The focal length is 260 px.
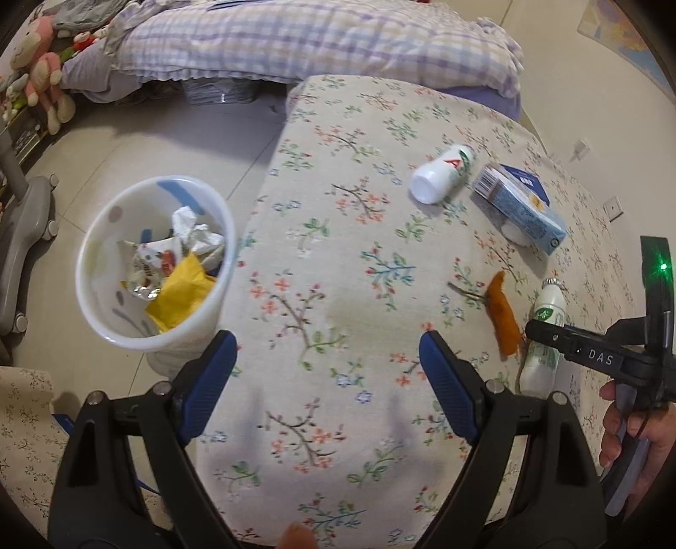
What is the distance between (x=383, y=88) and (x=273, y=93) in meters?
0.697

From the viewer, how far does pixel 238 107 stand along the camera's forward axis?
765mm

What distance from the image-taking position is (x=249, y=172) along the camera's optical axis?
0.641 meters

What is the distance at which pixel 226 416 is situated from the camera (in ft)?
0.488

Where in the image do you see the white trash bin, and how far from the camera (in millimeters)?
(156,262), 256 millimeters

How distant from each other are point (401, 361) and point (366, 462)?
0.079 metres

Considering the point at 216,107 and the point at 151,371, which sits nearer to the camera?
the point at 151,371

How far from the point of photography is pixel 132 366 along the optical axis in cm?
39.9

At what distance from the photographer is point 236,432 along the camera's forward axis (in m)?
0.144

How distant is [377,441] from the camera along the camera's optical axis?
14.8 centimetres

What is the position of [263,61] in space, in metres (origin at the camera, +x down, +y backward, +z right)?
(-0.438, -0.415, -0.138)

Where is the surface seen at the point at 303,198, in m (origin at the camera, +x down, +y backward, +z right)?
(-0.061, -0.231, -0.022)

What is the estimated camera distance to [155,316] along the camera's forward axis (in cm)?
27.3

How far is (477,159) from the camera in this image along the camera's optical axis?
0.290m

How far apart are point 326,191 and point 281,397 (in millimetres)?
178

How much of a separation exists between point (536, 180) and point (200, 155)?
0.802 metres

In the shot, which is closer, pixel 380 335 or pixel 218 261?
pixel 380 335

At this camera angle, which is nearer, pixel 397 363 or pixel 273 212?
pixel 397 363

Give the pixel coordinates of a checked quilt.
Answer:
(317,38)
